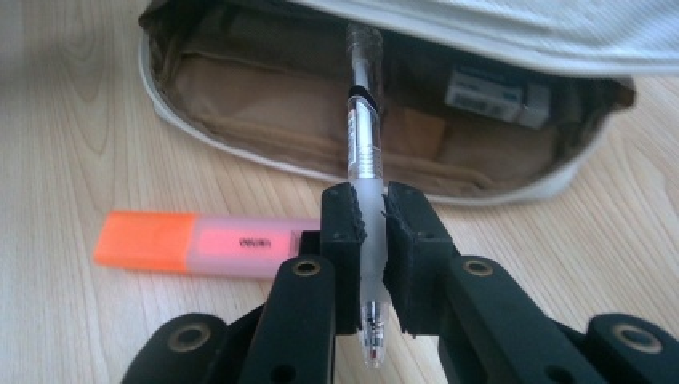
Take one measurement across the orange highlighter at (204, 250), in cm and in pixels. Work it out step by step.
True size ≈ 2.3 cm
Edges: (204, 274), (206, 218)
Size in pixels = √((206 - 204)² + (274 - 218)²) = 56 px
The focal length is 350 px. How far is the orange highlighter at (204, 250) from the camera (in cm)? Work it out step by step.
Distance = focal length × true size / size in pixels = 350 × 2.3 / 56 = 14.4 cm
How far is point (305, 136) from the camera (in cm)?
16.6
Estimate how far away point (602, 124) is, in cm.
14.3
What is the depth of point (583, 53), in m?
0.10
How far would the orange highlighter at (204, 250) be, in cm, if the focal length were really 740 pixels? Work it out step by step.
Distance = focal length × true size / size in pixels = 740 × 2.3 / 56 = 30.4 cm
